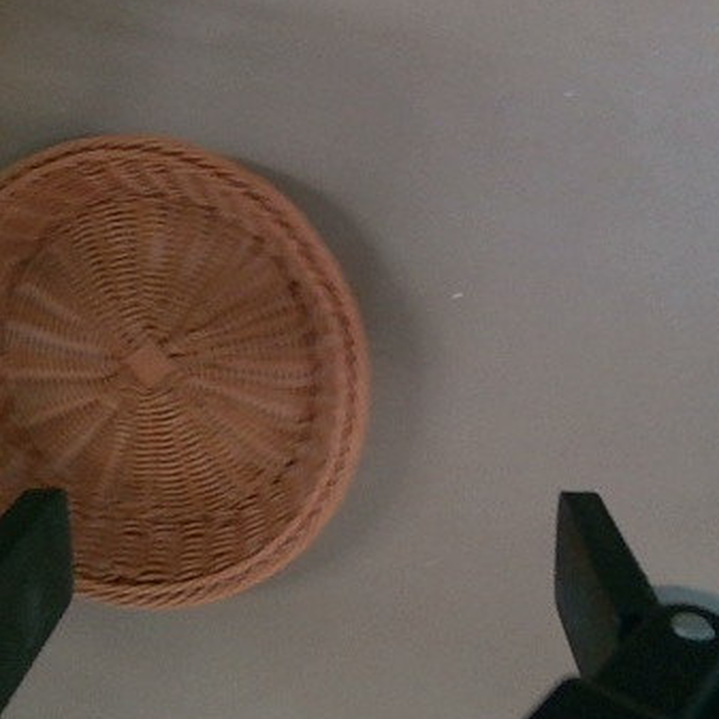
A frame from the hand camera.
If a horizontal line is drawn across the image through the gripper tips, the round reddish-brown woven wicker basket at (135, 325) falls above it.
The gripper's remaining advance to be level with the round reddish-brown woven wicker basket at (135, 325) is 14.4 in.
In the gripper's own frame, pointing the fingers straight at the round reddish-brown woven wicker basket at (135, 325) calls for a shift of 5.7 in to the left and 2.5 in down.
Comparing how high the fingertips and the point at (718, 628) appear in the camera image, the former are higher.
